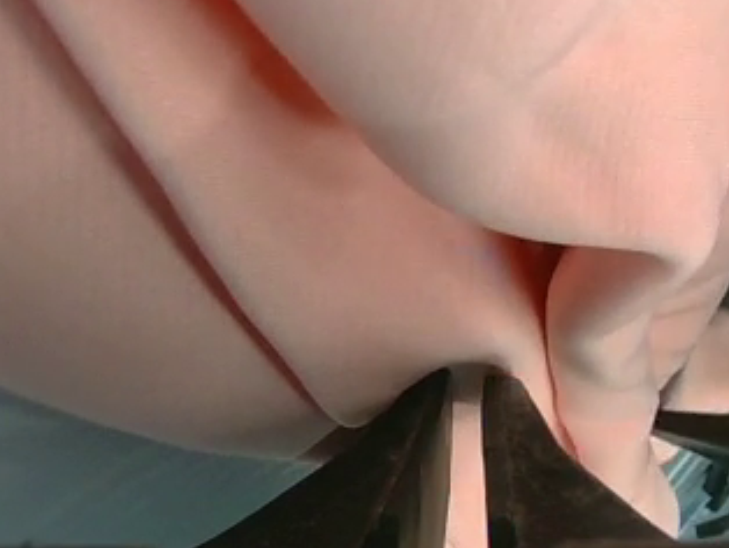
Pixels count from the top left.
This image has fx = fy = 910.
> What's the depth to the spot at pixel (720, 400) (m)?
around 0.217 m
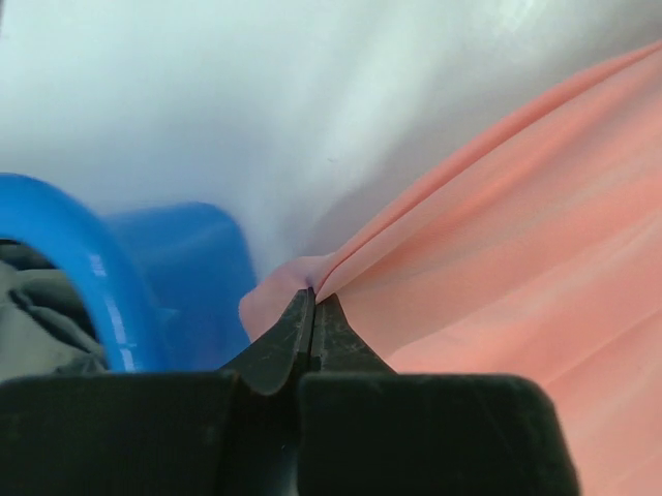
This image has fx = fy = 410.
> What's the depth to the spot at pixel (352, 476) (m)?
around 0.029 m
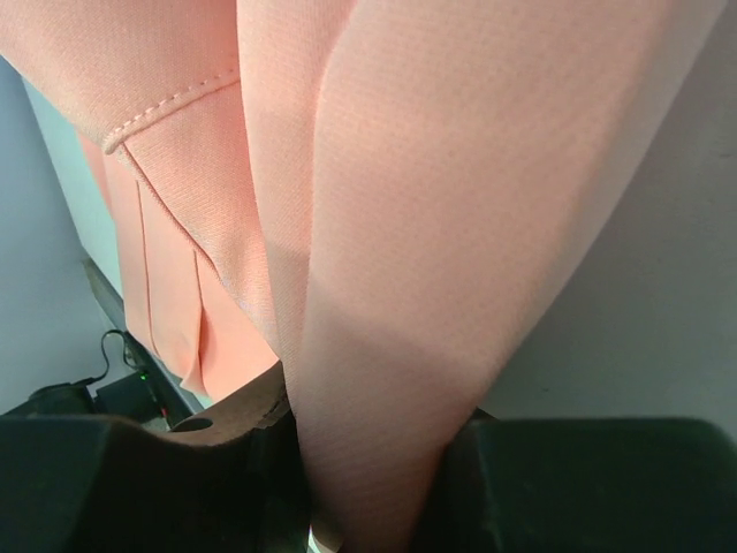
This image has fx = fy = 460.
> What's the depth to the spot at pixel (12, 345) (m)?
around 0.694 m
